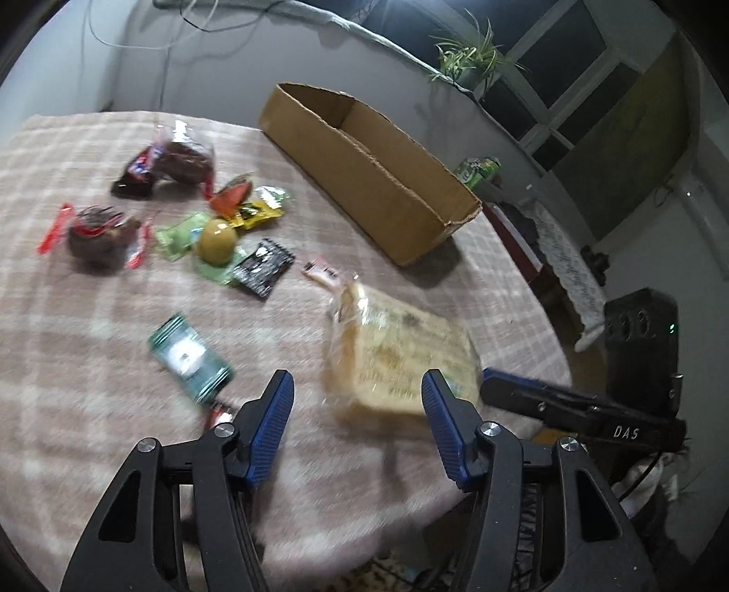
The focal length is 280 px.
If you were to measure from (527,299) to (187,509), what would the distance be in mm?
477

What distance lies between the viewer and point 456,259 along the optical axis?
0.331m

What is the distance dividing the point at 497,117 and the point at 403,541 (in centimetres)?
213.1

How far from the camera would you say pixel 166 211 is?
6.19 inches

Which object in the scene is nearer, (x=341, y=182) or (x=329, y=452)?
(x=329, y=452)

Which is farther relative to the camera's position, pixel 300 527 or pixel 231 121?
pixel 231 121

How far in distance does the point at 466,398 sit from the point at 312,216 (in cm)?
18.8

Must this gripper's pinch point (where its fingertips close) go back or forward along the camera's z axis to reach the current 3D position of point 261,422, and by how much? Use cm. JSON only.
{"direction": "back", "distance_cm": 5.1}

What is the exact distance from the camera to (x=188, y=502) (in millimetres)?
83

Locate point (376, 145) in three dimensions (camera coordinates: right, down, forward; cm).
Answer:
(2.4, -23.0, 36.5)

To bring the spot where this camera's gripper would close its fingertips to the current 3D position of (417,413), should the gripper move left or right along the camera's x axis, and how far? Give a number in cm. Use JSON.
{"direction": "right", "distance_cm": 3.1}

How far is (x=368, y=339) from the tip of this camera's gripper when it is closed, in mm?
24

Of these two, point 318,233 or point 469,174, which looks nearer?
point 318,233

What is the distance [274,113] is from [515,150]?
0.986 m

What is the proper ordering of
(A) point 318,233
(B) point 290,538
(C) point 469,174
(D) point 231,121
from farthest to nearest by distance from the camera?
(C) point 469,174
(D) point 231,121
(A) point 318,233
(B) point 290,538

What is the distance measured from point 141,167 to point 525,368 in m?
0.421

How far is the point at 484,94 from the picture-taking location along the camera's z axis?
4.158ft

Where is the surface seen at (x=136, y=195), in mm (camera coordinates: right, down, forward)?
(-163, -79, 146)

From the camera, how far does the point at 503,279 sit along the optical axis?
1.260ft

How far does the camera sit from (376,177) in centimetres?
21.4

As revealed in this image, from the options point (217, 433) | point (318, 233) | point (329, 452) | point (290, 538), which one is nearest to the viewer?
point (217, 433)

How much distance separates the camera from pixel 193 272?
5.80 inches

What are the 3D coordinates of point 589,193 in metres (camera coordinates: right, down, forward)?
(1.254, -0.596, 1.054)

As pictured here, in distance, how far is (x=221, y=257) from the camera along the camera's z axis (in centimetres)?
15.7

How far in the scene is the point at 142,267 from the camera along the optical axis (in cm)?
12.9

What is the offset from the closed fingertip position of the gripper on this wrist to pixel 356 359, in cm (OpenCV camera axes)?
(-0.1, -0.6, 0.9)

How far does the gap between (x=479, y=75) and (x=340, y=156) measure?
27.20 inches
